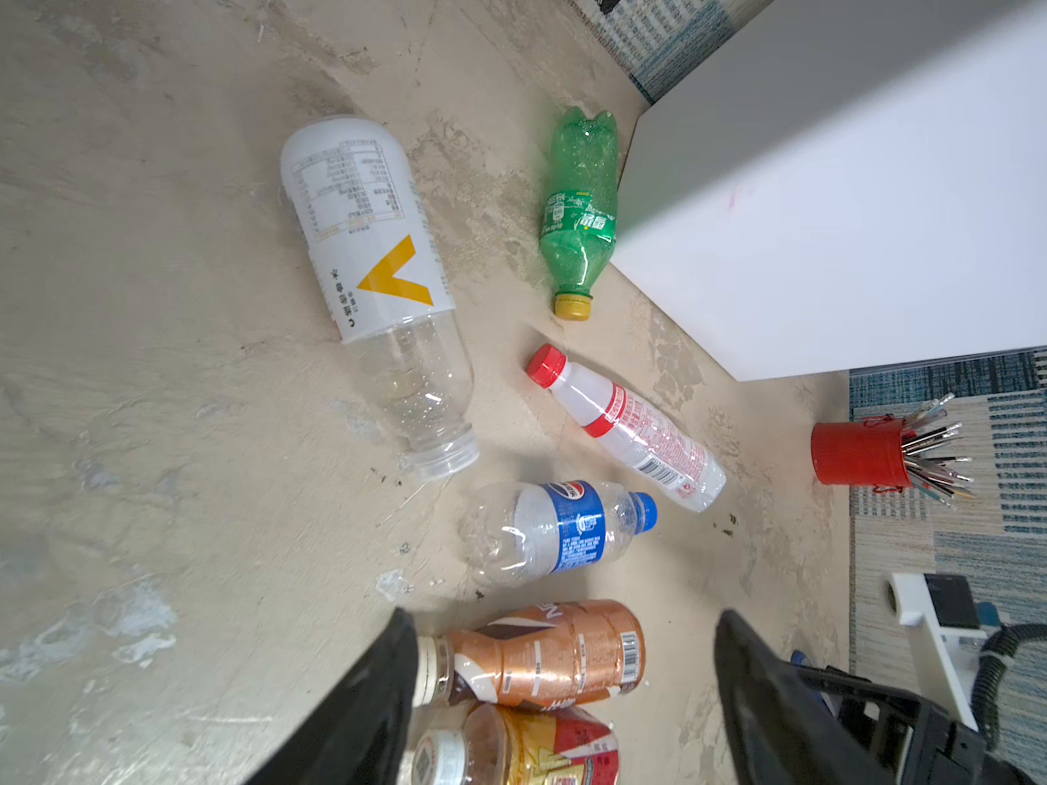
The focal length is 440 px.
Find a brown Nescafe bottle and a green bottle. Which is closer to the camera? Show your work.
Brown Nescafe bottle: pixel (557, 655), depth ≈ 27.3 cm
Green bottle: pixel (579, 216), depth ≈ 34.8 cm
Comparison: 27.3 < 34.8
Closer to the camera: brown Nescafe bottle
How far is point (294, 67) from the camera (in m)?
0.274
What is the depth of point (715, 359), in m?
0.524
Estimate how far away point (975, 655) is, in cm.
27.7
